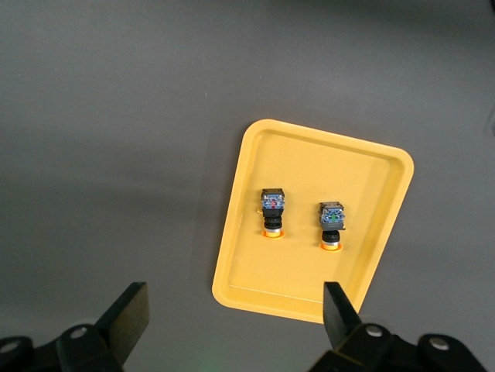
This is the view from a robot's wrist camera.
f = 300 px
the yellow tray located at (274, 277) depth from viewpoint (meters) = 0.543
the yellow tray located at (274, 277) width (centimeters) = 26.3
